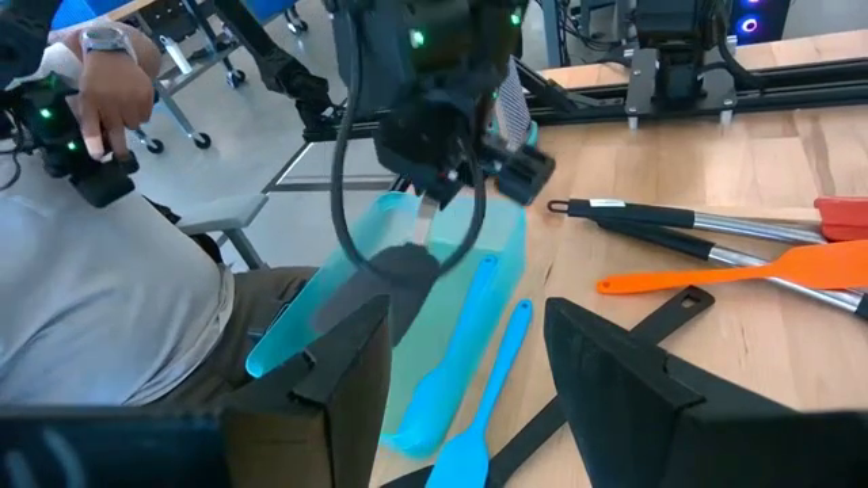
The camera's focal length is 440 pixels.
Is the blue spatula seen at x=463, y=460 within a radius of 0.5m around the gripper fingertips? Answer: yep
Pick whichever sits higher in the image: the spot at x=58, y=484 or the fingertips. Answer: the fingertips
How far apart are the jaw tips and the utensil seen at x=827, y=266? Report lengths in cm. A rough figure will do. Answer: 39
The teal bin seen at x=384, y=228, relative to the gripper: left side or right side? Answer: left
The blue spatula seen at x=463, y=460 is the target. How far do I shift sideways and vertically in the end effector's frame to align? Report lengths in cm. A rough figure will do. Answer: right 1, down 21
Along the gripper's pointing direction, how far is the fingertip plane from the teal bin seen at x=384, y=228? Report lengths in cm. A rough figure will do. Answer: 42
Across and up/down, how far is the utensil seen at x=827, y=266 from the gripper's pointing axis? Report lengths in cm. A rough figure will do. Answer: right 30, down 8
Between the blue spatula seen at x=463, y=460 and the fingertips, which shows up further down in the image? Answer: the blue spatula seen at x=463, y=460
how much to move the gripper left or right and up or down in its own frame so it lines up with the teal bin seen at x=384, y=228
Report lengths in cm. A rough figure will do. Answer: left 7, down 12
